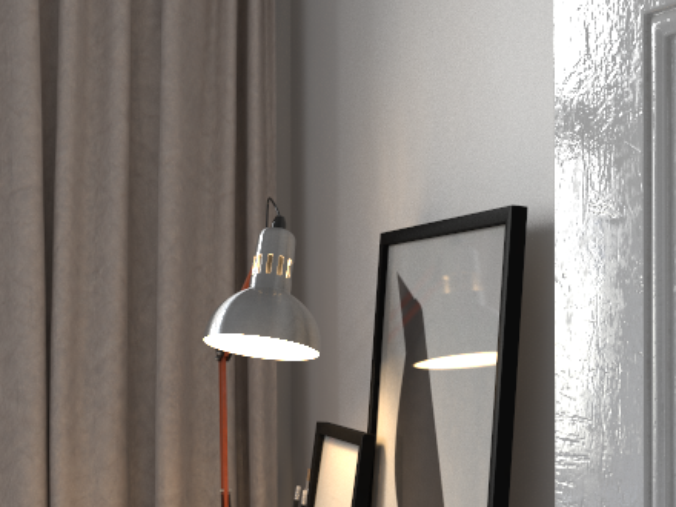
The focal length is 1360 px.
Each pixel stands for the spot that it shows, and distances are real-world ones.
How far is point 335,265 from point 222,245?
0.87 feet

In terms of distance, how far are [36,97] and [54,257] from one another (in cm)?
28

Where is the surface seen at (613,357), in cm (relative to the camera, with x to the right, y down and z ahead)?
(21, 8, 102)

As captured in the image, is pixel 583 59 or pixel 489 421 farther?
pixel 489 421

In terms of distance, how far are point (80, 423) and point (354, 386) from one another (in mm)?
533

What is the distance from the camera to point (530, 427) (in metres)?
1.54

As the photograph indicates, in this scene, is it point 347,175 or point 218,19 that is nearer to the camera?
point 347,175

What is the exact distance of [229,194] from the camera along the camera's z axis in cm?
255

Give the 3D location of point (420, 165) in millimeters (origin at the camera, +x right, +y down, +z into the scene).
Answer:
(117, -125, 1940)

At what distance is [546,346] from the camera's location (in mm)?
1502

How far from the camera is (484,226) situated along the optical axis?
61.1 inches

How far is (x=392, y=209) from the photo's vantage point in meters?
2.07

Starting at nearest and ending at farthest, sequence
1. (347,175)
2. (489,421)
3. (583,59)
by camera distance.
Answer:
1. (583,59)
2. (489,421)
3. (347,175)

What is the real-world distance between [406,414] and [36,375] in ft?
2.93

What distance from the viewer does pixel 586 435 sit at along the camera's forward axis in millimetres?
1053

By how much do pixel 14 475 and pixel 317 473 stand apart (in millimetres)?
622

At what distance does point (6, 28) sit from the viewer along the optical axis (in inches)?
97.3

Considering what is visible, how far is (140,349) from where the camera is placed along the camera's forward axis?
256 centimetres

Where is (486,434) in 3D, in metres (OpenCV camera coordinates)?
(0.17, 0.20, 1.50)

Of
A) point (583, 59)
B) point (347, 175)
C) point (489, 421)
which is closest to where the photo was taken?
point (583, 59)

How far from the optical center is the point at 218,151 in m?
2.57

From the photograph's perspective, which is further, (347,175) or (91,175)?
(91,175)

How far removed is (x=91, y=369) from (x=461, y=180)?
98 cm
